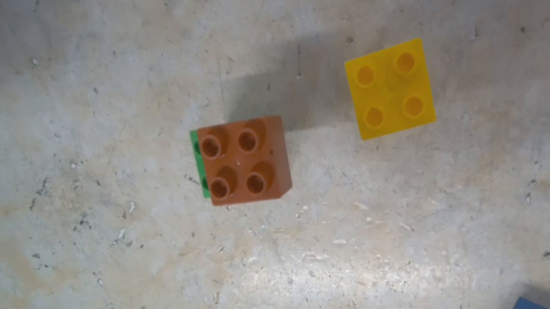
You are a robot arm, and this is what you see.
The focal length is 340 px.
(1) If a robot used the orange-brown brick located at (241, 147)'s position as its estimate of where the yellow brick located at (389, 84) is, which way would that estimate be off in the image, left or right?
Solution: Left.
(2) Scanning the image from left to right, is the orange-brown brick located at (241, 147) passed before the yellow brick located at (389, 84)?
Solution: Yes.
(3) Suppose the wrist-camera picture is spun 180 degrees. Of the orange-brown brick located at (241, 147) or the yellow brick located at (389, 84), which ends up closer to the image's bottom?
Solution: The yellow brick.
